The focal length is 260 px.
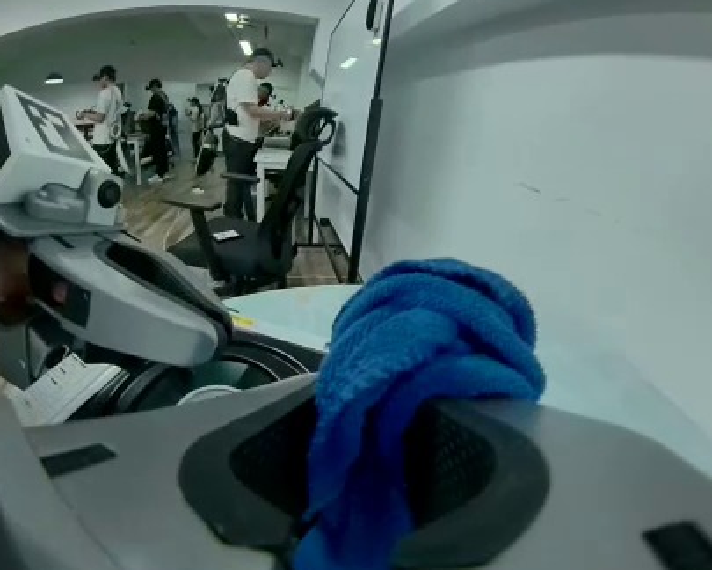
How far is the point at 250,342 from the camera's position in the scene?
0.27 metres

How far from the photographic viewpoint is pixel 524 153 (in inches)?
21.73

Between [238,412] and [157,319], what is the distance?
0.07 m

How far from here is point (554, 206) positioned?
503mm

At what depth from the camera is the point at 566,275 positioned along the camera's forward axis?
497 millimetres

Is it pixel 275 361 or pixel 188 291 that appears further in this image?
pixel 275 361

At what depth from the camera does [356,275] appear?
1.04 m

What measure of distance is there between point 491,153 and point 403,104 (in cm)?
70.7

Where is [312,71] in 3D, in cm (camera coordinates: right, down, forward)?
(-46.9, -206.7, 207.4)

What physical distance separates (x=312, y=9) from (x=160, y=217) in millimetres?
2623

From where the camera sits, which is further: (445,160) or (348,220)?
(348,220)

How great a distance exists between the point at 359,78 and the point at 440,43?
0.38 m

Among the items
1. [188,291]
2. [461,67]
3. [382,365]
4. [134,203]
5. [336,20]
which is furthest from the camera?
[134,203]

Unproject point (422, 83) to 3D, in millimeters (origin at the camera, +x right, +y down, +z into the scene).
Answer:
(287, -871, 927)

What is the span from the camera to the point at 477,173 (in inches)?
28.82

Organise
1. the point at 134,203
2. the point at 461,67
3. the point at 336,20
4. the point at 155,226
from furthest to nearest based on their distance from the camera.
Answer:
1. the point at 134,203
2. the point at 155,226
3. the point at 336,20
4. the point at 461,67

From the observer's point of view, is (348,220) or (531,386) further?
(348,220)

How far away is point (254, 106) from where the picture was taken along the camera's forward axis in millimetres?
1808

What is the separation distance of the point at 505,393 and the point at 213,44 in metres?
5.66

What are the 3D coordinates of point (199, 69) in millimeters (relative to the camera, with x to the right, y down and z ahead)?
(-2825, -3589, 3323)

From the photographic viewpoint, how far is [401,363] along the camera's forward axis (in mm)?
80

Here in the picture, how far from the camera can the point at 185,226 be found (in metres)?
2.37

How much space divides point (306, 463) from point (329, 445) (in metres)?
0.02
